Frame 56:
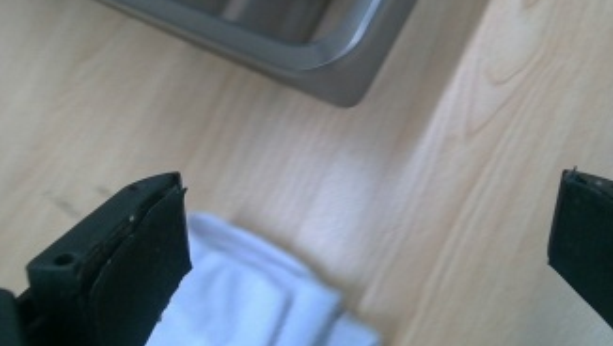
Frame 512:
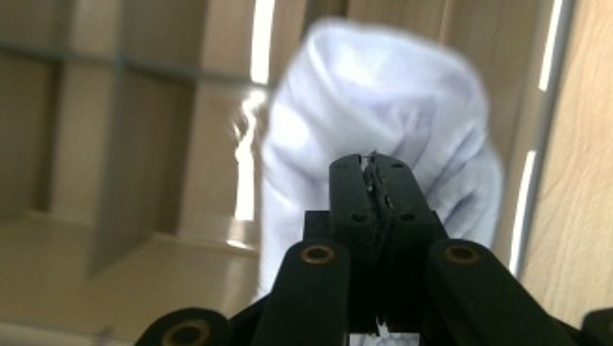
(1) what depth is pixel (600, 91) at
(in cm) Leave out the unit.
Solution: 16.9
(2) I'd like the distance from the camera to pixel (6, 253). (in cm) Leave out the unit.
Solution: 14.9
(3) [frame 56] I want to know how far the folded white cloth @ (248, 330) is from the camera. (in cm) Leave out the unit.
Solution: 17.5
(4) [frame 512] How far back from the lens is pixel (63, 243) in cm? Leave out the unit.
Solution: 16.5
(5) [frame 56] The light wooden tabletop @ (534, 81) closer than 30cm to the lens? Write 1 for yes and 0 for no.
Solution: 1
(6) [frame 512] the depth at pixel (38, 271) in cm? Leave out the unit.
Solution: 13.9
